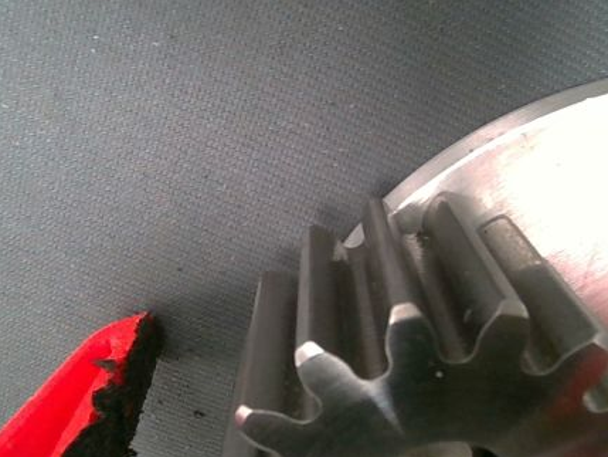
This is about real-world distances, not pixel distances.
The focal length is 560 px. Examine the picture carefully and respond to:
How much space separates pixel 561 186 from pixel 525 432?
3.7 cm

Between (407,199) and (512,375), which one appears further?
(407,199)

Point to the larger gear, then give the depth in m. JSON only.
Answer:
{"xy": [428, 361], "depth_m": 0.060}

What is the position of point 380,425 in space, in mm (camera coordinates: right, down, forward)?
(9, 22, 64)

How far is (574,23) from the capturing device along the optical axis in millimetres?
77

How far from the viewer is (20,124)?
0.274ft

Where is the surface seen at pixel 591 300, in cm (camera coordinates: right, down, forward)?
(4.7, 1.2, 8.8)

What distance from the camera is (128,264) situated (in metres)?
0.093

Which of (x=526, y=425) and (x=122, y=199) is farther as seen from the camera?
(x=122, y=199)

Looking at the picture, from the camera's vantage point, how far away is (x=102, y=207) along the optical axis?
0.089 metres

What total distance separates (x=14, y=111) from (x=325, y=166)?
0.047m

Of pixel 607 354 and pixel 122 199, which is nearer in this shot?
pixel 607 354

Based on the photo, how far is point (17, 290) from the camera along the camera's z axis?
96mm

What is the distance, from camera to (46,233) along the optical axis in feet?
0.298

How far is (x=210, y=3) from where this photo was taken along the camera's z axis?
0.076 metres

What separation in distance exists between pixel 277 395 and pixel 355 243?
0.032 metres

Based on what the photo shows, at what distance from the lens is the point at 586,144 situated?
7.9 centimetres

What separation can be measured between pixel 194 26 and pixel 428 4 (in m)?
0.033
